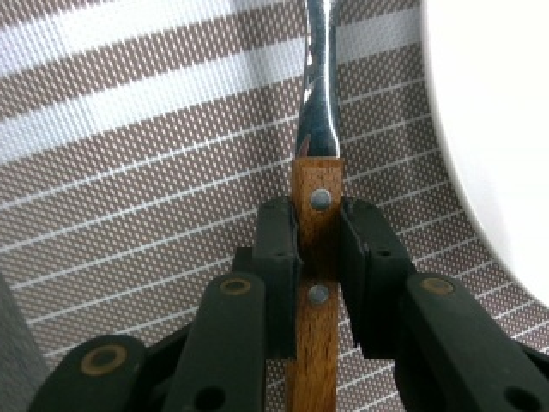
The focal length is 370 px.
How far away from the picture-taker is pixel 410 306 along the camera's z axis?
6.7cm

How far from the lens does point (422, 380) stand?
6.5cm

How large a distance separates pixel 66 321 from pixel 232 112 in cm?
8.5

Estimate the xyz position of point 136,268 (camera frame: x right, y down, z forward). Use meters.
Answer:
(-0.044, 0.020, 0.121)

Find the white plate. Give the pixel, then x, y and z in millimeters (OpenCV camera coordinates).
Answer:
(548, 155), at (98, -18, 131)

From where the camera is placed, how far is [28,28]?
0.340ft

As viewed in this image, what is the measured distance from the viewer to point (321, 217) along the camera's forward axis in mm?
93

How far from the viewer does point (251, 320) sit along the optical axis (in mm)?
61

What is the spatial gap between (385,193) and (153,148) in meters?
0.080

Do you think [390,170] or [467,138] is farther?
[390,170]

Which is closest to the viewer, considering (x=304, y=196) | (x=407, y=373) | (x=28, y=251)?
(x=407, y=373)

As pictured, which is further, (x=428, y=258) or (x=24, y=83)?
(x=428, y=258)

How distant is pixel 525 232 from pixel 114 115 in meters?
0.127

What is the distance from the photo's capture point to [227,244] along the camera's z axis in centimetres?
12.5

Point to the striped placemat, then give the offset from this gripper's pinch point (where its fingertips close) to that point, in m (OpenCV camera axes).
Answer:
(134, 172), offset (-0.055, -0.017, 0.003)

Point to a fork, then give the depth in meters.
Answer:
(316, 206), 0.093 meters

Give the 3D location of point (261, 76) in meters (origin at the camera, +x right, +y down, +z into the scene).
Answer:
(-0.004, -0.041, 0.118)

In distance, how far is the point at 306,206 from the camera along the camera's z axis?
0.303 ft

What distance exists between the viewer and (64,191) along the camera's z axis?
0.370 ft
